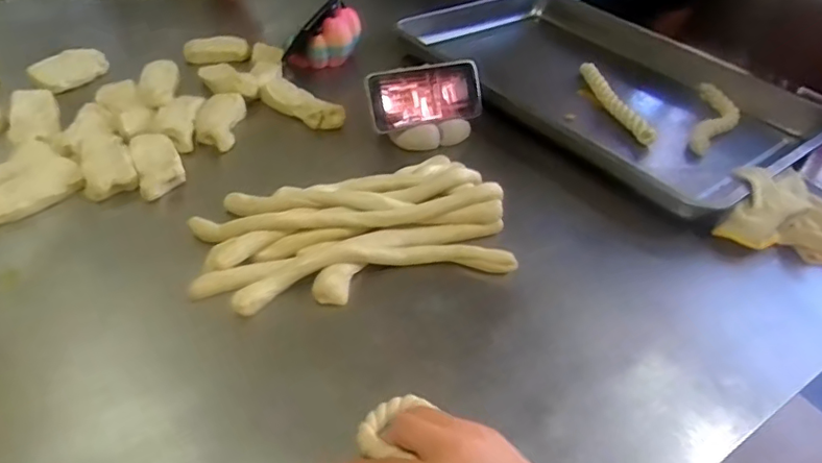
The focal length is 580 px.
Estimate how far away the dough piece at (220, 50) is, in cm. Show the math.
Opposite edges: (182, 52), (249, 47)
Physical size across the line of sight ~ 10.0 cm
Size in pixels = sqrt((249 - 182)**2 + (52 - 47)**2) = 67 px
Depth = focal length * physical size / size in pixels = 580 * 10.0 / 67 = 86.6 cm
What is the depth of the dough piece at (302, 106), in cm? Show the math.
Opposite edges: (260, 86), (342, 126)
Physical size across the line of sight ~ 12.2 cm
Size in pixels = sqrt((342 - 260)**2 + (126 - 86)**2) = 91 px
Depth = focal length * physical size / size in pixels = 580 * 12.2 / 91 = 77.8 cm
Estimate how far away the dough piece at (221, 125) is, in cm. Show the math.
Opposite edges: (222, 93), (222, 152)
Physical size across the line of sight ~ 7.5 cm
Size in pixels = 152 - 93 = 59 px
Depth = focal length * physical size / size in pixels = 580 * 7.5 / 59 = 73.7 cm
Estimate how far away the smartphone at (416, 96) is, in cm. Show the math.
Opposite edges: (369, 105), (480, 86)
Physical size across the line of sight ~ 14.3 cm
Size in pixels = sqrt((480 - 369)**2 + (105 - 86)**2) = 113 px
Depth = focal length * physical size / size in pixels = 580 * 14.3 / 113 = 73.4 cm
